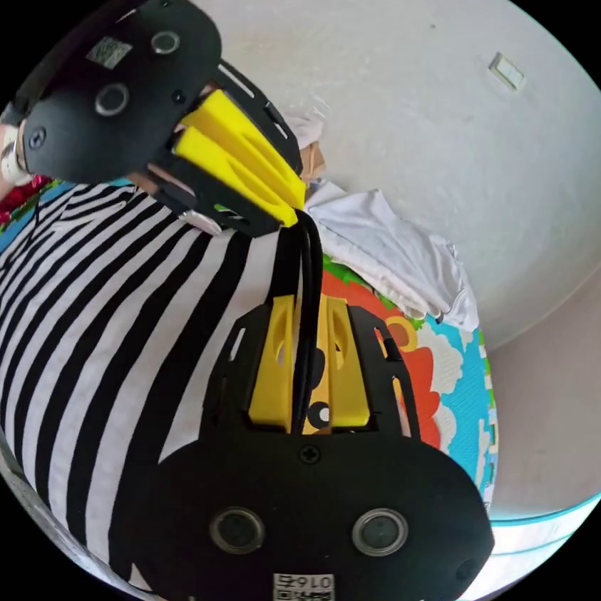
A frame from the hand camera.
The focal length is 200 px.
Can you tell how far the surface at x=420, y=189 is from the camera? I'd say 56.7 cm.
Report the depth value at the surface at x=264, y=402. Roughly 6.4 cm.
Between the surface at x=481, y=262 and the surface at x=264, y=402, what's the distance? About 103.9 cm, straight-line.
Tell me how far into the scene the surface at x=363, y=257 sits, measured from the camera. Looks like 35.4 cm.
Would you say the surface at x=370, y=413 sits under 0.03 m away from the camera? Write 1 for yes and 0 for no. 0
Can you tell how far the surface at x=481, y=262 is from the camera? Looks like 66.8 cm.
